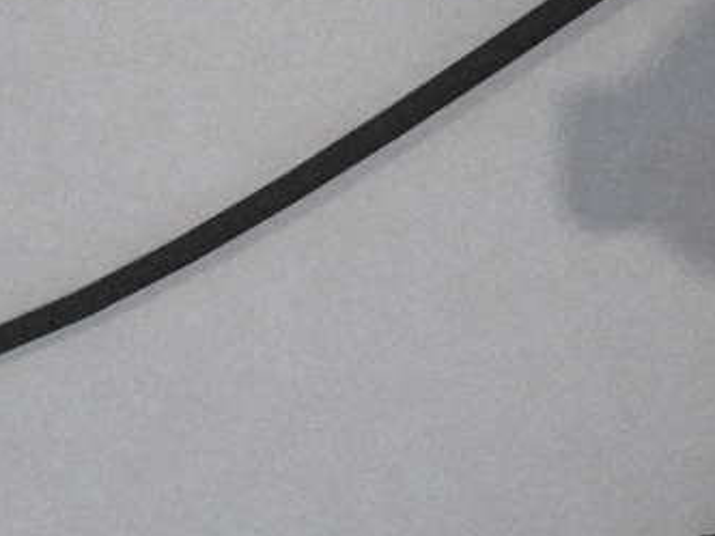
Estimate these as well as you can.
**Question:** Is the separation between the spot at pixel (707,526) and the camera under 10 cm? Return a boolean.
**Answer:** False

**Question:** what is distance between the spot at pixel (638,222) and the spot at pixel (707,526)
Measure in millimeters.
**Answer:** As the crow flies, the spot at pixel (638,222) to the spot at pixel (707,526) is 88 mm.

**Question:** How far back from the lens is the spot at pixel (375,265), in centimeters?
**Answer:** The estimated depth of the spot at pixel (375,265) from the camera is 27.8 cm.

